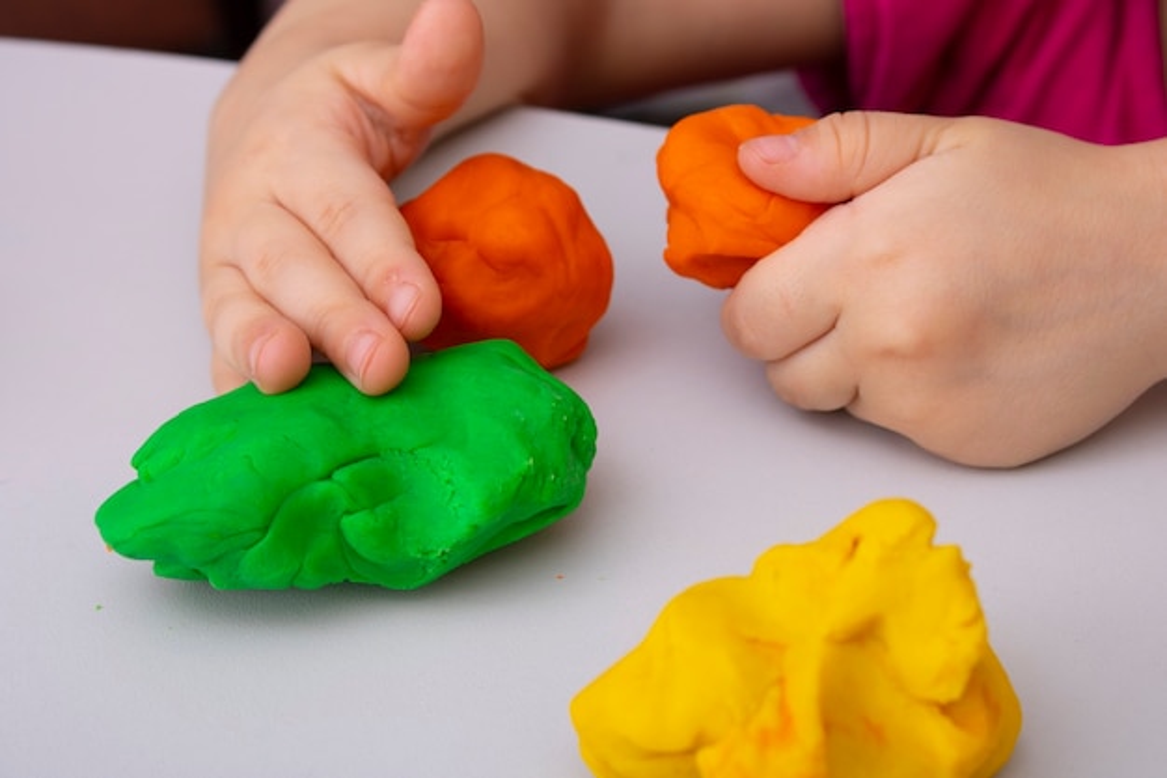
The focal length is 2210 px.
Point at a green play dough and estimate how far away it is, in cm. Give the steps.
Pixel: (358, 474)
Edges: (97, 523), (593, 433)
Size in the image = √((593 − 97)² + (523 − 433)²) = 504 px
Physical size ≈ 9.0 cm
Distance = focal length × physical size / size in the image = 2210 × 9.0 / 504 = 39.5 cm
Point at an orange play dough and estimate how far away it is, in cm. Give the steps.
Pixel: (511, 258)
Edges: (440, 178), (586, 344)
Size in the image = √((586 − 440)² + (344 − 178)²) = 221 px
Physical size ≈ 4.5 cm
Distance = focal length × physical size / size in the image = 2210 × 4.5 / 221 = 45.0 cm
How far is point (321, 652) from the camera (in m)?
0.394
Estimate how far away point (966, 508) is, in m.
0.426
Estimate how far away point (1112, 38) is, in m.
0.591
